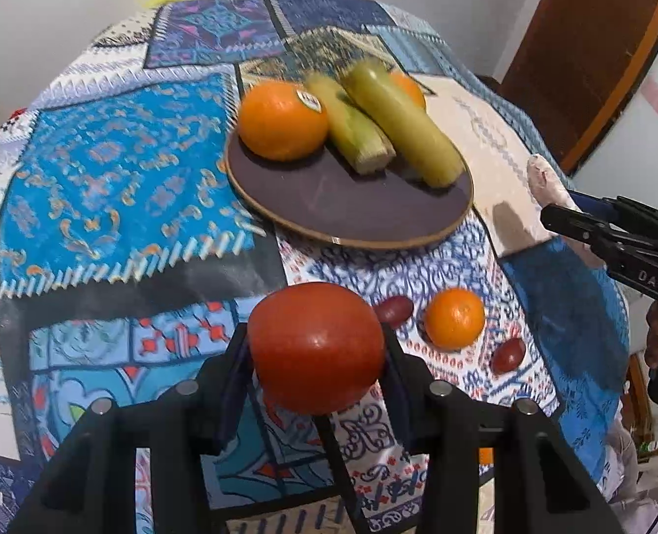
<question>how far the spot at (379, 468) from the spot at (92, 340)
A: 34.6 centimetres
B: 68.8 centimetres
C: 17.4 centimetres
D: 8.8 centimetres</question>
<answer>C</answer>
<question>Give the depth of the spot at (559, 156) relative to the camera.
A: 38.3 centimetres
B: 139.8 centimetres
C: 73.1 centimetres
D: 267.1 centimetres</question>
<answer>B</answer>
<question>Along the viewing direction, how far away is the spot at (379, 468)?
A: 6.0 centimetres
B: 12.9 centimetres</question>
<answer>B</answer>
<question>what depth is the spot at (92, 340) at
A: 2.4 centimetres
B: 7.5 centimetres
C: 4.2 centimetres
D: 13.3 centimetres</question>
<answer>D</answer>
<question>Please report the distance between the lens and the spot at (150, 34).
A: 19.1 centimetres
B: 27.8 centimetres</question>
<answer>B</answer>
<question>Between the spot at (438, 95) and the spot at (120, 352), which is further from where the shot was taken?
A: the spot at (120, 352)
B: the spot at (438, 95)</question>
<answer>B</answer>
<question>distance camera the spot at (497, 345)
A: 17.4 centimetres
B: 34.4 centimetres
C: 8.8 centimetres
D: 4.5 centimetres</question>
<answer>A</answer>
